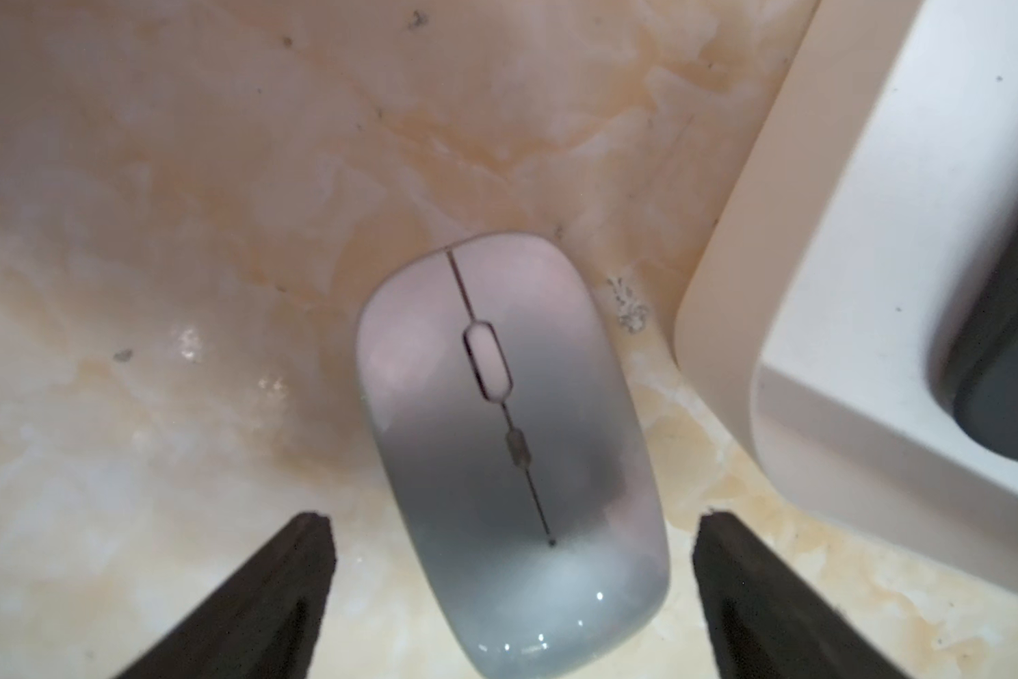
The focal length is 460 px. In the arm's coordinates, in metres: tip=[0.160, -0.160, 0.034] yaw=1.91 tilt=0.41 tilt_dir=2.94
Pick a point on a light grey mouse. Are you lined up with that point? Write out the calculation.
Light grey mouse: at (504, 424)
Going straight down, the gripper lands at: (506, 541)
Offset right in the picture ≈ -0.001 m
Offset up in the picture ≈ 0.026 m
Picture right, in the arm's axes = (cos(yaw), sin(yaw)) = (cos(1.91), sin(1.91)) = (-0.333, 0.943)
Picture up, in the arm's axes = (-sin(yaw), cos(yaw)) = (-0.943, -0.333)
Move = offset right · picture right + offset up · picture up = -0.001 · (-0.333, 0.943) + 0.026 · (-0.943, -0.333) = (-0.024, -0.010) m
New position = tip + move = (0.160, -0.160) + (-0.024, -0.010) = (0.136, -0.170) m
Distance to move = √((-0.024)² + (-0.010)²) = 0.026 m
Lined up (within 0.02 m)? 0.026 ≥ 0.02, so no
